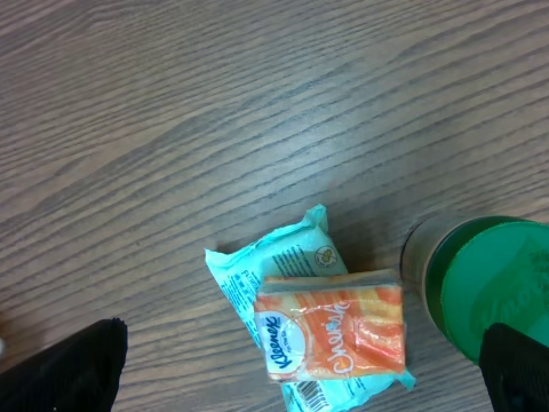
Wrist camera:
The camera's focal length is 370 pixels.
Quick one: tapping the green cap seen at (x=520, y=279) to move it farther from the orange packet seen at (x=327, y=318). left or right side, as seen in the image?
Left
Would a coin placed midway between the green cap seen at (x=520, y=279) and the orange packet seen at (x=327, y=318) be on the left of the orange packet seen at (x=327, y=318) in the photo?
No
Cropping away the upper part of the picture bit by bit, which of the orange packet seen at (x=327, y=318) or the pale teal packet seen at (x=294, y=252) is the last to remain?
The orange packet
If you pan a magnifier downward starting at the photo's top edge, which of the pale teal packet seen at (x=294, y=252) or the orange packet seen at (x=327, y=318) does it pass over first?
The pale teal packet
